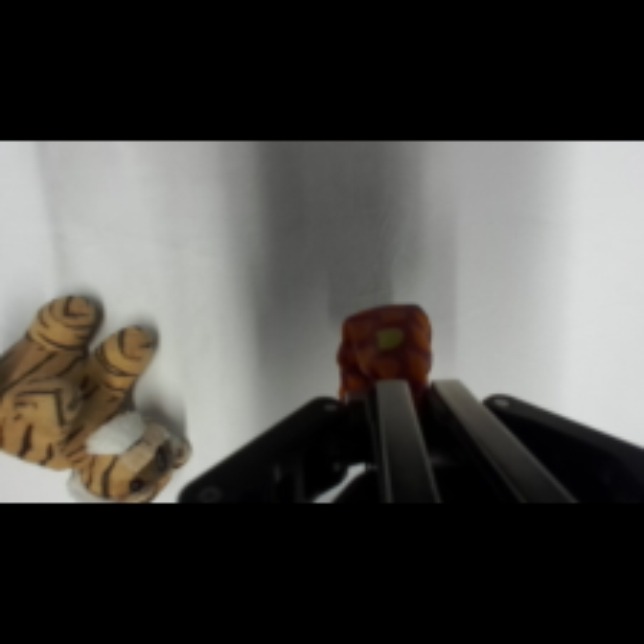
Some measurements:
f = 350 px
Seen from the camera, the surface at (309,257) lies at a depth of 9.2 inches.
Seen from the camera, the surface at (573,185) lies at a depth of 9.5 inches.
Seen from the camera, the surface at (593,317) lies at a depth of 10.0 inches.
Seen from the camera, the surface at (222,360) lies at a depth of 9.4 inches.
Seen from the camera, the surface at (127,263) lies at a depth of 8.9 inches.
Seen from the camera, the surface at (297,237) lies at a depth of 9.1 inches.
